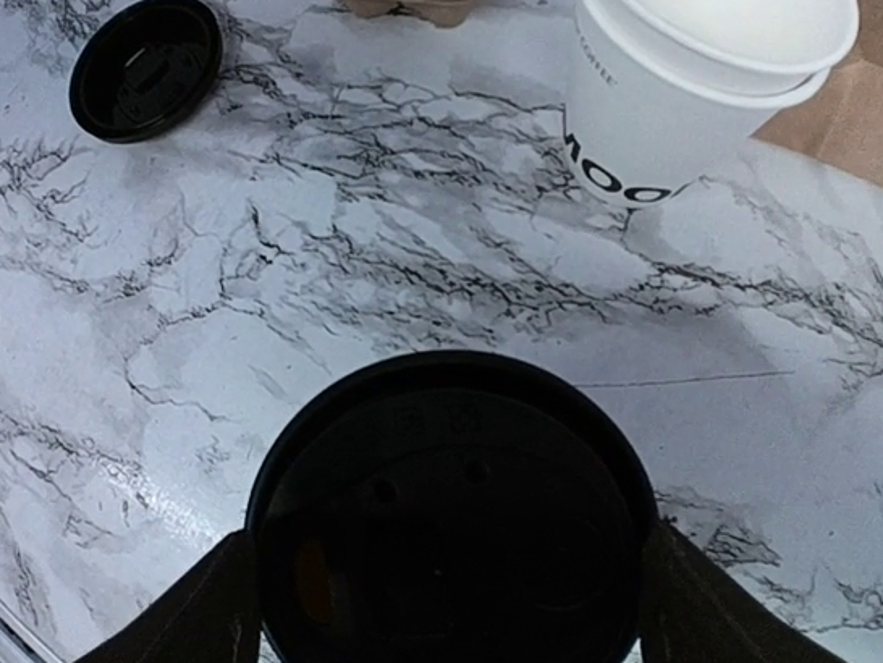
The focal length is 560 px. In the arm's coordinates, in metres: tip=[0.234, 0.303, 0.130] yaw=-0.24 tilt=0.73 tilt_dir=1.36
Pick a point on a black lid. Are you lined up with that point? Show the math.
Black lid: at (146, 68)
Going straight down, the gripper lands at: (450, 564)
Offset right in the image ≈ -0.165 m
Offset up in the image ≈ 0.208 m
Image right, in the arm's axes = (cos(yaw), sin(yaw)) = (cos(-0.24), sin(-0.24)) = (0.971, -0.238)
Image up, in the arm's axes = (-sin(yaw), cos(yaw)) = (0.238, 0.971)
Move = offset right × image right + offset up × image up = -0.165 × (0.971, -0.238) + 0.208 × (0.238, 0.971) = (-0.111, 0.241) m
Target = tip + move = (0.234, 0.303) + (-0.111, 0.241) = (0.123, 0.544) m
Distance to move = √((-0.111)² + 0.241²) = 0.265 m
Lined up (within 0.02 m)? 0.265 ≥ 0.02, so no
